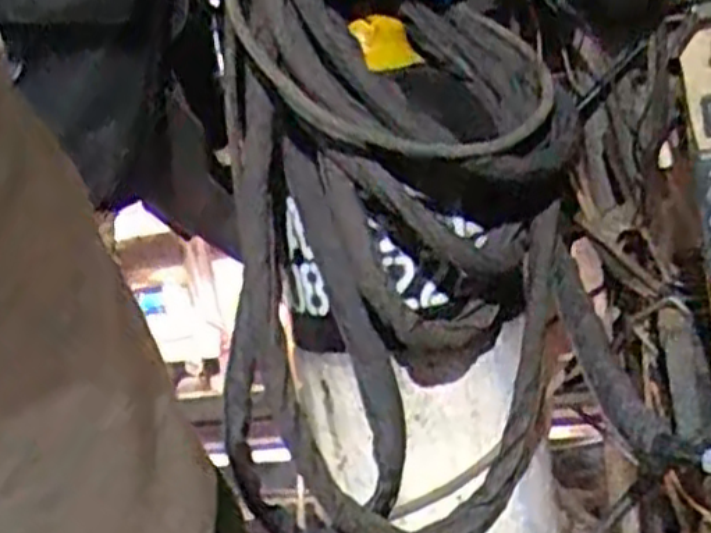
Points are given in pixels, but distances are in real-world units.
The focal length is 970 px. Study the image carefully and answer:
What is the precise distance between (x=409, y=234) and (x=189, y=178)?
204mm

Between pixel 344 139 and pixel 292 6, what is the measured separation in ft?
0.364

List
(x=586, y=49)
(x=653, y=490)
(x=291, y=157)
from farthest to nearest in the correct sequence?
(x=653, y=490)
(x=586, y=49)
(x=291, y=157)

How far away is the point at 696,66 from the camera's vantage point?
23.86 inches

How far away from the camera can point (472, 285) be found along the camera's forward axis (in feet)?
2.534

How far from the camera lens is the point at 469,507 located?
80.4cm

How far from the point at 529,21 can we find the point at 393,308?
12.61 inches

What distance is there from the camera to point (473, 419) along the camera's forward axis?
0.803 metres

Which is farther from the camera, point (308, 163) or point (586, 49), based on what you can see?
point (586, 49)

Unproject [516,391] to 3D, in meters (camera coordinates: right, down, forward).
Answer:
(0.136, 0.105, 0.815)

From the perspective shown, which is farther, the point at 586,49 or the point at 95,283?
the point at 586,49

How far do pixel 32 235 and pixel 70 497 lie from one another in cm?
6.7

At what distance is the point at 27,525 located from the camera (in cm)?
23.1

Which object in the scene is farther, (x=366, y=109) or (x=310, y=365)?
(x=310, y=365)

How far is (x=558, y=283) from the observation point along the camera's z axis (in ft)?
2.412

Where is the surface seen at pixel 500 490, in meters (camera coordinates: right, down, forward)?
(0.122, 0.188, 0.816)

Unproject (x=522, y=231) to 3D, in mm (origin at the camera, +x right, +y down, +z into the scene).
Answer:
(130, -27, 750)

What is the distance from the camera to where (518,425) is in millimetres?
816

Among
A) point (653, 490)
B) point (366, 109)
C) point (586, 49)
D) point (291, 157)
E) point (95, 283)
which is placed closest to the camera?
point (95, 283)

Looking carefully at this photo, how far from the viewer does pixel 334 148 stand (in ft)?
2.213

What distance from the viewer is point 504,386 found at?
0.807 meters

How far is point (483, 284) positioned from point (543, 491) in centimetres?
21.8

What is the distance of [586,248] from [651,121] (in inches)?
5.02
